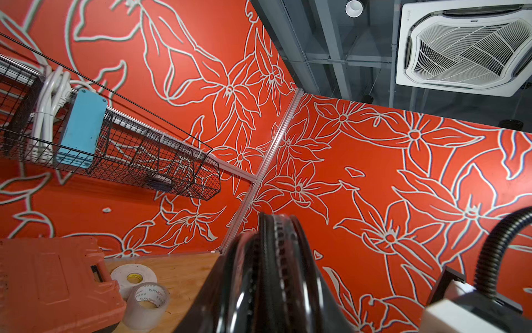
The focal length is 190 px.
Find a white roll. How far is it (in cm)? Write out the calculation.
Position in the image: (141, 318)
Endpoints: (127, 300), (163, 313)
Size in pixels = √((163 − 127)² + (313 − 300)²) = 38 px
Actual size ≈ 8.8 cm
Distance from the camera = focal length × actual size ÷ size in pixels = 190 × 8.8 ÷ 38 = 44.0 cm
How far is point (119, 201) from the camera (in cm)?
57.5
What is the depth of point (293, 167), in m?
0.973
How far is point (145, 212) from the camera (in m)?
0.648
